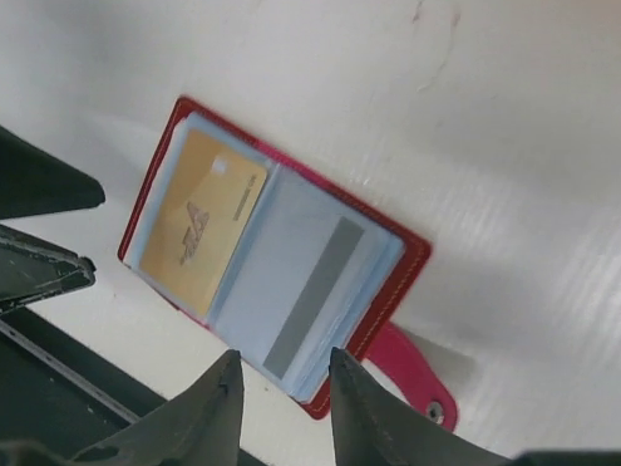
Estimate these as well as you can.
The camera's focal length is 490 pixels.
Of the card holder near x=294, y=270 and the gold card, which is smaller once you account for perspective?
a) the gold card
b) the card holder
a) the gold card

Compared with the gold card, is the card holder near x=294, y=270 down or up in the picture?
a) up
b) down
b) down

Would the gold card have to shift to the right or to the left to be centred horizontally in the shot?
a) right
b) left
a) right

